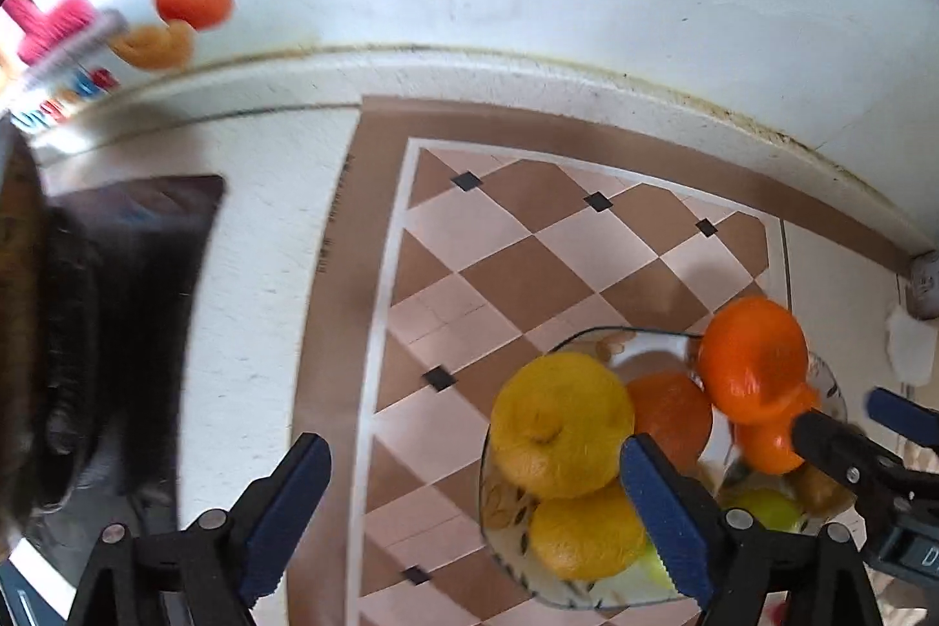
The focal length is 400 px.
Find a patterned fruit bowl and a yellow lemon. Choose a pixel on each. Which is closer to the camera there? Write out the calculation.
Patterned fruit bowl: pixel (629, 351), depth ≈ 20.2 cm
Yellow lemon: pixel (561, 415), depth ≈ 14.2 cm
Comparison: 14.2 < 20.2
Answer: yellow lemon
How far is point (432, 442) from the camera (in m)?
0.213
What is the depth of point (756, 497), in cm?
17.6
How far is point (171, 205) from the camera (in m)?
0.227
